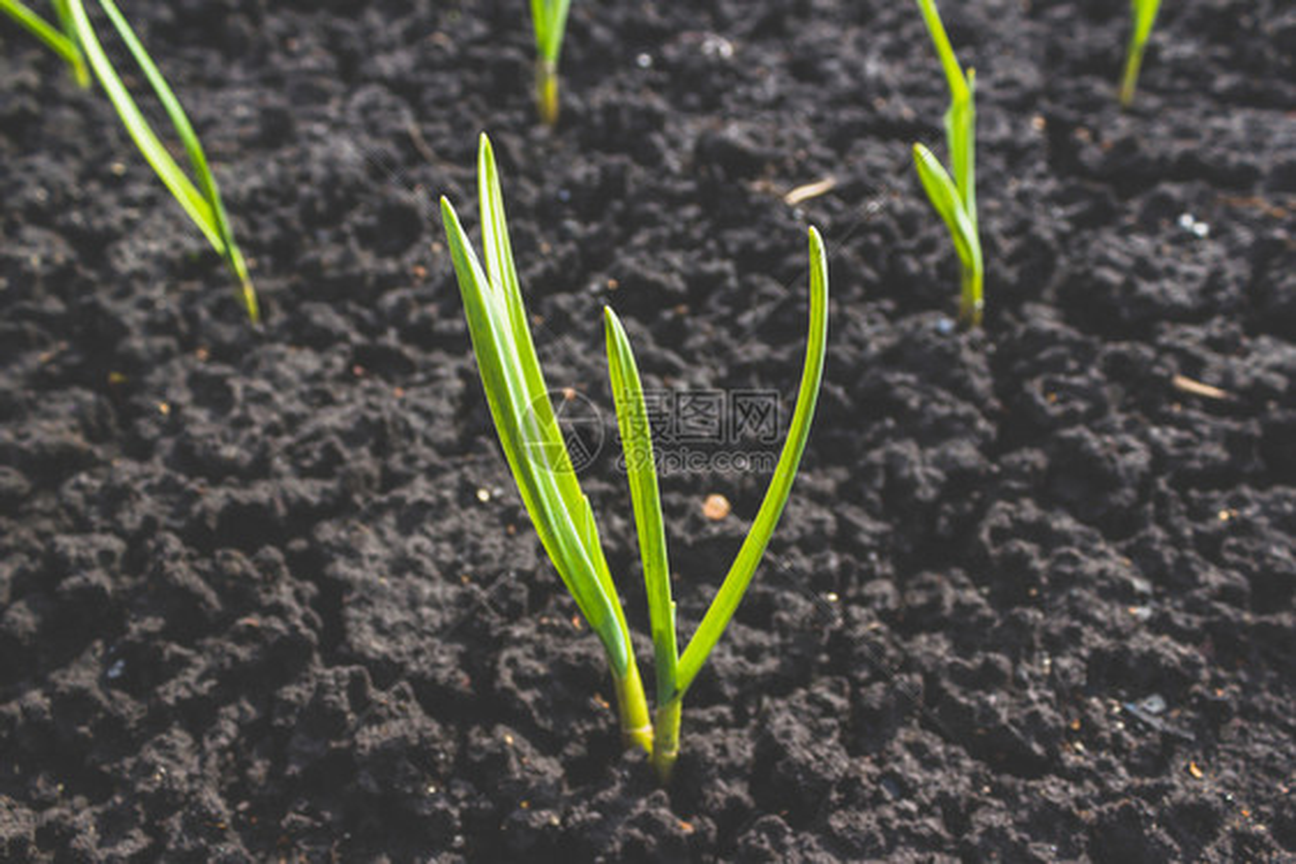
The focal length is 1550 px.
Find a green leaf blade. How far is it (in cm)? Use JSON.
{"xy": [533, 443], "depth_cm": 32.6}
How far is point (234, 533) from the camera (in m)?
0.442
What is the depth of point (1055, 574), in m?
0.431
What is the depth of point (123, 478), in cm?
45.3
